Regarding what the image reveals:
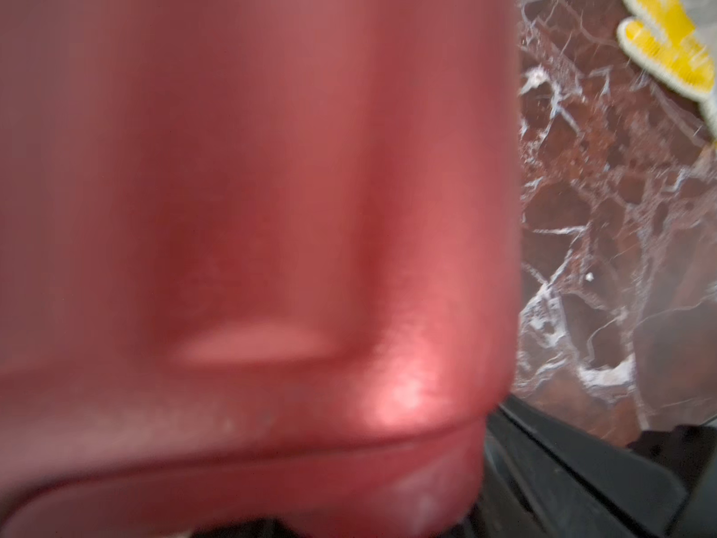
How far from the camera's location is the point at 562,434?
0.111m

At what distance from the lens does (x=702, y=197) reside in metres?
0.312

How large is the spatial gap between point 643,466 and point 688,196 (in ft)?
1.181

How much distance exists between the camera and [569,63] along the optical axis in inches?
11.97

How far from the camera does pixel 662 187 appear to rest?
30.8cm

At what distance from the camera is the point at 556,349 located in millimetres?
290

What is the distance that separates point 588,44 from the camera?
0.307 m

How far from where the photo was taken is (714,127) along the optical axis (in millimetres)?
312

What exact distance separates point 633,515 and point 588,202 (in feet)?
0.944

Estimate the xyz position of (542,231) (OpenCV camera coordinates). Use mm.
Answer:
(184, -35, 294)

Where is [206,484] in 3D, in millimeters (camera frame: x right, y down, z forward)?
(-23, 31, 48)

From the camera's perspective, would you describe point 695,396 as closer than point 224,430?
No

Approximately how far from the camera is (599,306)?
0.972 feet

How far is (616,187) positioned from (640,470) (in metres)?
0.303

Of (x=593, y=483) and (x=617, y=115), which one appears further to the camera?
(x=617, y=115)

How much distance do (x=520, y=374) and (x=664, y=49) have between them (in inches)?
13.93

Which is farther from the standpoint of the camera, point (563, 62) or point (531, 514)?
point (563, 62)
